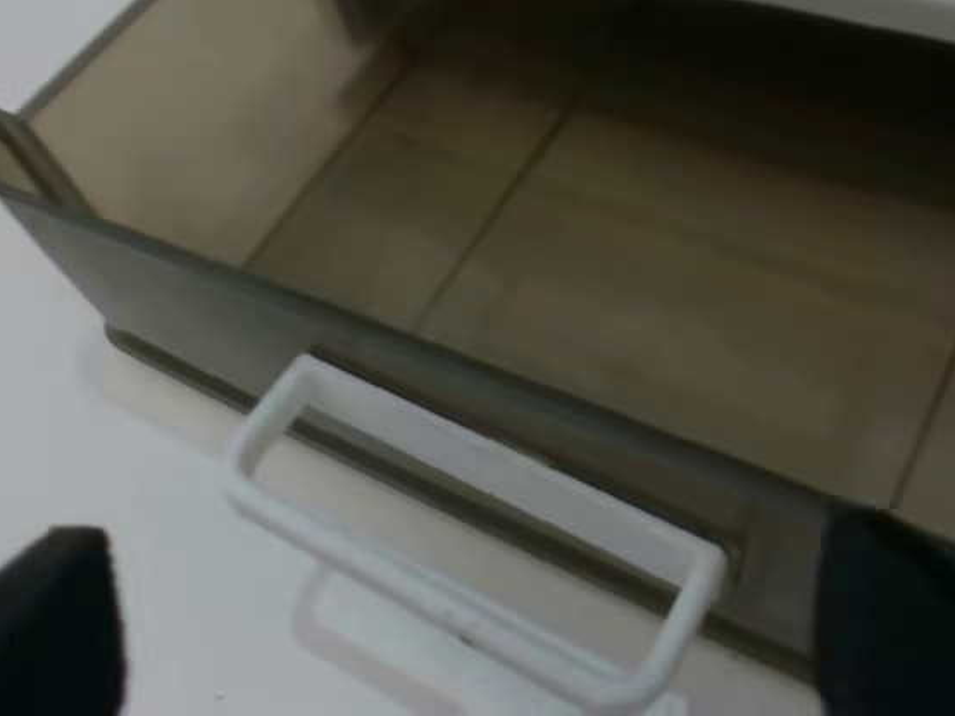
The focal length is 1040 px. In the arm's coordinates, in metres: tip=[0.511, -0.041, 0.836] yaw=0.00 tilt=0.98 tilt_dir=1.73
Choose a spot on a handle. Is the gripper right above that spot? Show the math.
Handle: at (424, 589)
Where the gripper would land: below the image
Gap right in the image: about -0.027 m
Gap up in the image: about 0.028 m
Image right, in the arm's axes = (cos(yaw), sin(yaw)) = (cos(0.00), sin(0.00)) = (1.000, 0.000)
Image up, in the arm's axes = (-sin(yaw), cos(yaw)) = (0.000, 1.000)
Move = gap right * image right + gap up * image up = -0.027 * (1.000, 0.000) + 0.028 * (0.000, 1.000) = (-0.027, 0.028) m
Target = tip + move = (0.511, -0.041) + (-0.027, 0.028) = (0.484, -0.013) m
Distance to move = sqrt((-0.027)^2 + 0.028^2) = 0.039 m
Lined up (within 0.02 m)? 0.039 >= 0.02, so no
